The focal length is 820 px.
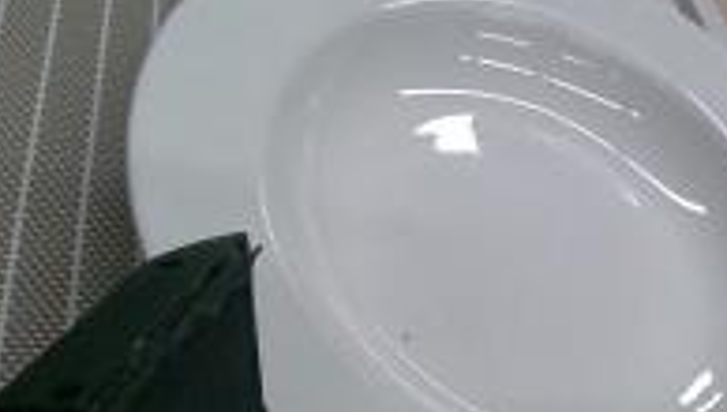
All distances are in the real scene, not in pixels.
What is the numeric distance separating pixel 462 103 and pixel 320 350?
11.4 cm

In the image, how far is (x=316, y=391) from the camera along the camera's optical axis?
6.02 inches

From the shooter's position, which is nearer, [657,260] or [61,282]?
[61,282]

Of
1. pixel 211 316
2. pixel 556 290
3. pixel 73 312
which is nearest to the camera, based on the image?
pixel 211 316

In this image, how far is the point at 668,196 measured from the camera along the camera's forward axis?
249 millimetres

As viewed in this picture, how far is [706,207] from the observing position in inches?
9.54

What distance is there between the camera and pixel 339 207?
21.2 cm

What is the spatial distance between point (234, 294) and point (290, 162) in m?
0.117

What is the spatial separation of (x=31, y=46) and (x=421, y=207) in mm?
110

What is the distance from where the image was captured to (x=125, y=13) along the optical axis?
0.247 m

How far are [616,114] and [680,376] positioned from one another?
0.091 metres

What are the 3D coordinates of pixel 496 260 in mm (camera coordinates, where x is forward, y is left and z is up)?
(227, -38, -15)

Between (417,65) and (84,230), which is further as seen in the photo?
(417,65)

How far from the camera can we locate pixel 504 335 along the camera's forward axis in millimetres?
212

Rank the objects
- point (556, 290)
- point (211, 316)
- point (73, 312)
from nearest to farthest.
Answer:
point (211, 316) < point (73, 312) < point (556, 290)

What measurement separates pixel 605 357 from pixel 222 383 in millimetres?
155

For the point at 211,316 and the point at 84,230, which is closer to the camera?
the point at 211,316

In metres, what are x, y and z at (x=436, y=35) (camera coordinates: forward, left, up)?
(0.245, -0.022, 0.051)

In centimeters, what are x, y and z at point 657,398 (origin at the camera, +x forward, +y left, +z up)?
(20.4, -7.7, -5.1)

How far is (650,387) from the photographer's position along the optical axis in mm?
207

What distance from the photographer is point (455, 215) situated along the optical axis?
0.231m

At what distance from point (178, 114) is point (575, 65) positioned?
0.438ft

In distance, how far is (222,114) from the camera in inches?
7.46
